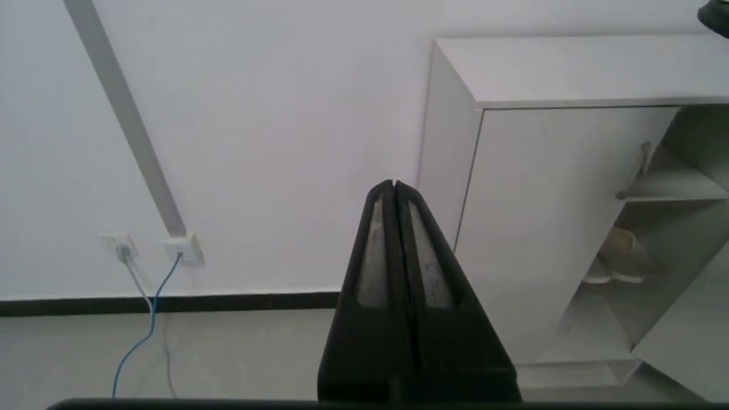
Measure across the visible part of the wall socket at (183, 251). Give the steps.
Physical size ≈ 7.4 cm
Endpoints: (169, 255), (199, 247)
Size in the image = √((199 - 169)² + (255 - 247)²) = 31 px
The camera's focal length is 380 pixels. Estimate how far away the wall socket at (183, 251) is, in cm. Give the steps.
Depth = focal length · physical size / size in the image = 380 · 7.4 / 31 = 90.7 cm
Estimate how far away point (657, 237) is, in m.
0.75
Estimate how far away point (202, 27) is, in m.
0.59
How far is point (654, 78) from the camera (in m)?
0.46
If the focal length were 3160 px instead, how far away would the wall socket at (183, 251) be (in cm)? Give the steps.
Depth = focal length · physical size / size in the image = 3160 · 7.4 / 31 = 754.3 cm
